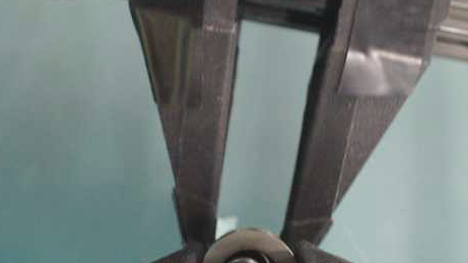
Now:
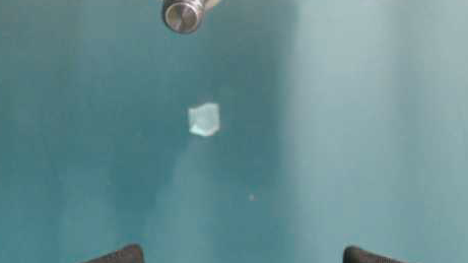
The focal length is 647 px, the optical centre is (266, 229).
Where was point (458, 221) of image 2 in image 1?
out of view
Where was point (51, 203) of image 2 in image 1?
out of view
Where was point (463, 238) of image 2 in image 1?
out of view
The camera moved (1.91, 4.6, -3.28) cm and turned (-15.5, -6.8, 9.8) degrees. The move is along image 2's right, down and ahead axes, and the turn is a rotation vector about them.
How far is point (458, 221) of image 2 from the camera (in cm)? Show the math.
Same point in image 1: out of view, so can't triangulate
Estimated depth ≈ 21.6 cm
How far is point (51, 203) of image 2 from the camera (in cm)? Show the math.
Same point in image 1: out of view, so can't triangulate
Estimated depth ≈ 21.5 cm
